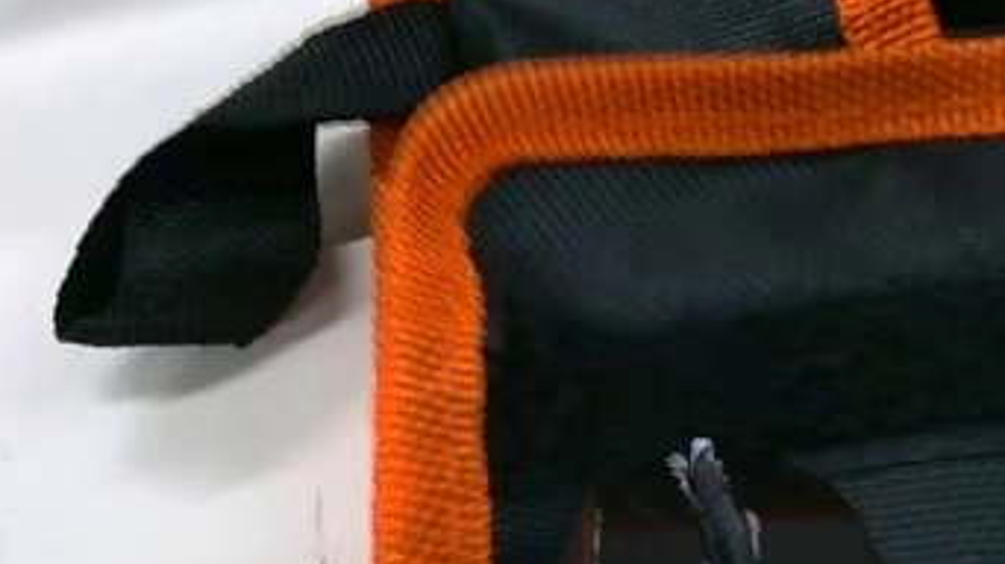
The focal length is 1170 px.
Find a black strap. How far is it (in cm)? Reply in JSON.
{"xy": [201, 251], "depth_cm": 11.9}
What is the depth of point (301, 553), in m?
0.108
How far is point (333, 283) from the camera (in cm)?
12.7
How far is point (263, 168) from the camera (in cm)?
12.1
